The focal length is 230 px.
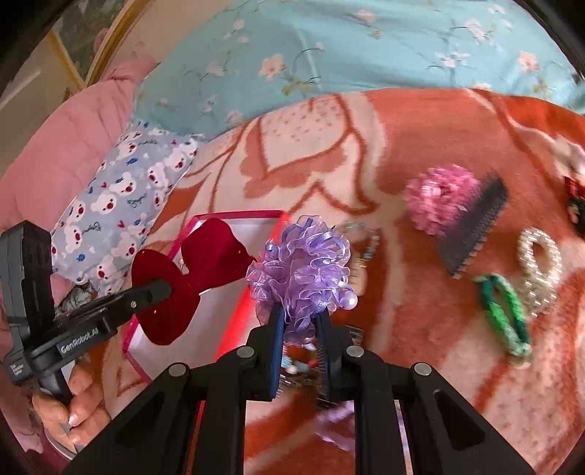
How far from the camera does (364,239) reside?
0.27 m

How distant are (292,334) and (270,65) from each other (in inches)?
19.93

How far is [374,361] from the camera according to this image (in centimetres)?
6.8

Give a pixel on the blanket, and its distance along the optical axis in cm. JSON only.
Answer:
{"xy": [421, 128], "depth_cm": 29.5}

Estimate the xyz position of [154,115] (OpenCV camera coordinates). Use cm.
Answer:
(-46.9, -44.5, 52.9)

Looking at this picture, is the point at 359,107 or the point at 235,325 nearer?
the point at 235,325

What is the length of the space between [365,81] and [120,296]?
50.9 centimetres

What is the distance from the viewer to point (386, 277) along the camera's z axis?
0.730ft

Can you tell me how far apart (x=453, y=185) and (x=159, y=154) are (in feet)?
2.18

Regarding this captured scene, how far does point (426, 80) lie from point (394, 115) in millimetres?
127

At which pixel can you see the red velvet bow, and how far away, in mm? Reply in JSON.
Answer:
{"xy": [190, 278], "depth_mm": 182}

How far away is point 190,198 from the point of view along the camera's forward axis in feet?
1.64

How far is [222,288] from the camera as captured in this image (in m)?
0.29

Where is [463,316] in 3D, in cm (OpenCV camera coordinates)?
(14.4, 5.7, 14.9)

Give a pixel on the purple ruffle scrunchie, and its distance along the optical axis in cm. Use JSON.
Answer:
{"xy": [302, 267], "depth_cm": 12.0}

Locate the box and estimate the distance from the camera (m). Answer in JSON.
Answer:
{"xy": [238, 214], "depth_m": 0.343}

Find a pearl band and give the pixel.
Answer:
[539,270]

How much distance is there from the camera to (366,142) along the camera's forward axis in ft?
1.12

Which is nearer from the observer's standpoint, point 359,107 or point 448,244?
point 448,244

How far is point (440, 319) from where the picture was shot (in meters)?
0.16

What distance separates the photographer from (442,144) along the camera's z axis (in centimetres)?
26.2

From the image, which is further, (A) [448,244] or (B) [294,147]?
(B) [294,147]
